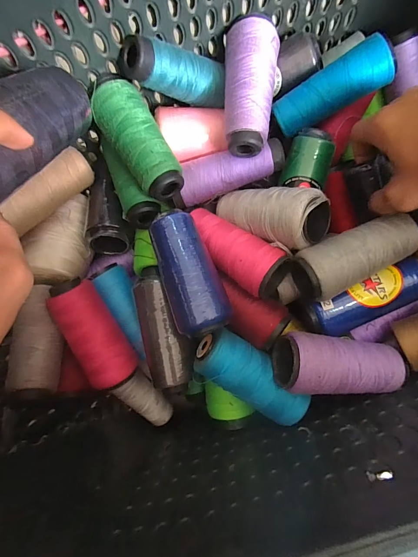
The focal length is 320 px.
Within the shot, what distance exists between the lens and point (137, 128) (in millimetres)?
280

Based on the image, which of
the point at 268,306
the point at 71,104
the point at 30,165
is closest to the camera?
the point at 30,165

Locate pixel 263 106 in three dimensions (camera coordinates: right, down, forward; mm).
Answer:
(48, -153, 286)

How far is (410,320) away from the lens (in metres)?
0.299

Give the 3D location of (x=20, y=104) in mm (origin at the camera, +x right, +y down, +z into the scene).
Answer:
(-105, -97, 181)

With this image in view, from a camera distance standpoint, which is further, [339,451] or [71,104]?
[339,451]

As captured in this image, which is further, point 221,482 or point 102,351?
point 102,351

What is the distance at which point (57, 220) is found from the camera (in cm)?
34.3

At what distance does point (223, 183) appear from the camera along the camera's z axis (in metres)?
0.319

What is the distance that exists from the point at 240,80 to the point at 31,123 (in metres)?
0.185

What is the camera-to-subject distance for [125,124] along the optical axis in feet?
0.918

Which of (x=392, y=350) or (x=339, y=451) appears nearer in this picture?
(x=339, y=451)

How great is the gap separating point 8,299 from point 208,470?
0.701ft

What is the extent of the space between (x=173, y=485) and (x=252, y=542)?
3.98 inches

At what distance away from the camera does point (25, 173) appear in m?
0.185

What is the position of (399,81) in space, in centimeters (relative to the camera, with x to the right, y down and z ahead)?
(19.8, -20.5, 33.5)

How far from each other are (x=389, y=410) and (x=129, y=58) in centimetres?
36.7

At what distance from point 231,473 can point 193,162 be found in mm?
280

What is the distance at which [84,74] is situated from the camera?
282 mm

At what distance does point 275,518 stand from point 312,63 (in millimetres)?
385

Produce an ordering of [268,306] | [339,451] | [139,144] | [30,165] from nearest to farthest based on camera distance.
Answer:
[30,165] → [339,451] → [139,144] → [268,306]

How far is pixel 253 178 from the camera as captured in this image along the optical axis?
326 millimetres

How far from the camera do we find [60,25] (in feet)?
0.789
